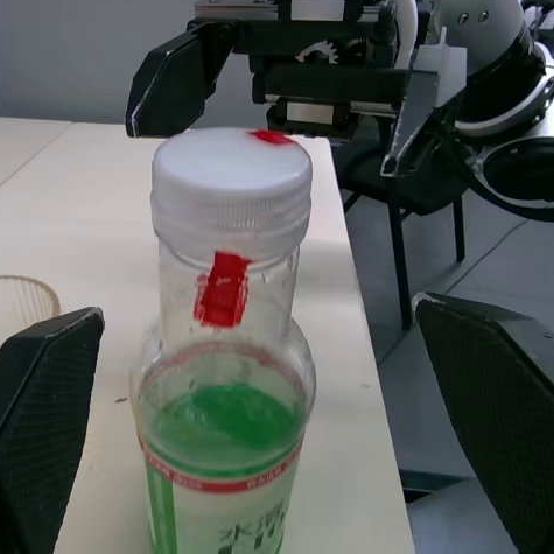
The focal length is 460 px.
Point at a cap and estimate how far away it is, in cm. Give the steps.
Position in the image: (231, 187)
Opposite edges: (152, 192), (309, 196)
Size in the image = √((309 − 152)² + (196 − 192)²) = 157 px
Real size ≈ 3.6 cm
Depth = focal length × real size / size in the image = 460 × 3.6 / 157 = 10.5 cm
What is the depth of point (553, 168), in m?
0.279
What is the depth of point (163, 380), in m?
0.144
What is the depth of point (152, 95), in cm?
14.4
